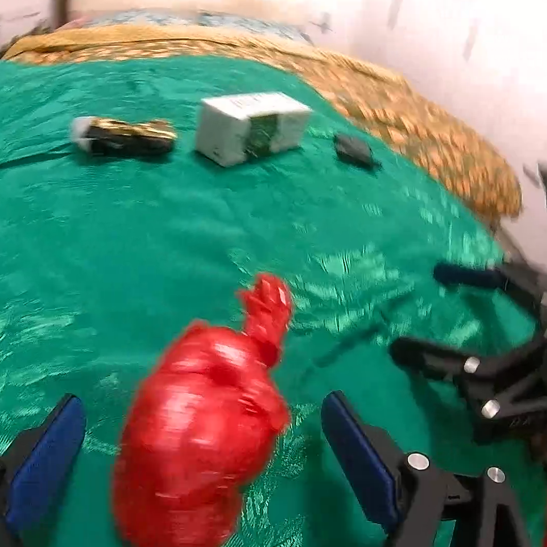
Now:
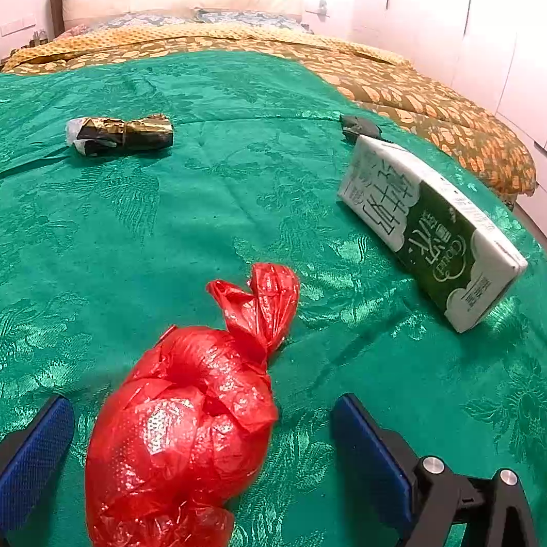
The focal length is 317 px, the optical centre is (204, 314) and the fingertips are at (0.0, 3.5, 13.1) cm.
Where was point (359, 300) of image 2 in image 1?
[342, 311]
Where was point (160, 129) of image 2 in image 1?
[164, 135]
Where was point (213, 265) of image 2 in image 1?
[210, 271]
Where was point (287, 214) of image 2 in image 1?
[279, 228]
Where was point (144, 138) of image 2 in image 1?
[148, 143]
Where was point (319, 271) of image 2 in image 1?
[306, 282]
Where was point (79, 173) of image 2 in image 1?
[82, 171]
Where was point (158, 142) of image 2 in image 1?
[161, 147]
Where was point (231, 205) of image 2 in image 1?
[228, 215]
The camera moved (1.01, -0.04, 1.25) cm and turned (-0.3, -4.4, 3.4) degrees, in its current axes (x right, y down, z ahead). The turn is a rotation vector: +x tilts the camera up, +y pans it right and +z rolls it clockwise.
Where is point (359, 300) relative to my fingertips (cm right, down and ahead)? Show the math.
Match in image 1: (342, 311)
Lens distortion: too large to triangulate
Estimated depth ≈ 13.8 cm
Right of the camera ≈ 7.4 cm
Down from the camera ≈ -0.7 cm
Offset = (right, down, depth) - fingertips = (7.4, -0.7, 13.8) - (0.0, 3.5, 13.1) = (7.4, -4.2, 0.7) cm
Between the fingers? no
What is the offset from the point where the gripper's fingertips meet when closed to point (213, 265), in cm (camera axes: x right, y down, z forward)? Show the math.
Match in image 1: (210, 271)
Lens distortion: small
Corrected for the turn = (210, 271) rotated by (0.3, 4.4, -3.4) degrees = (232, 268)
Shift in x = 232 - 213 = 19 px
Pixels from centre = 232 - 204 = 28 px
Depth = (focal length * move right - pixels from centre * move ahead) / shift = (317 * 1.01 - 28 * 1.25) / 19 = (320.17 - 35) / 19 = 285.17 / 19 = 15.0 cm
Right of the camera = (x - centre x) * depth / focal length = (213 - 204) * 15.0 / 317 = 0.4 cm
Down from the camera = (y - centre y) * depth / focal length = (265 - 314) * 15.0 / 317 = -2.3 cm
Offset = (right, down, depth) - fingertips = (0.4, -2.3, 15.0) - (0.0, 3.5, 13.1) = (0.4, -5.8, 1.9) cm
Between the fingers? no
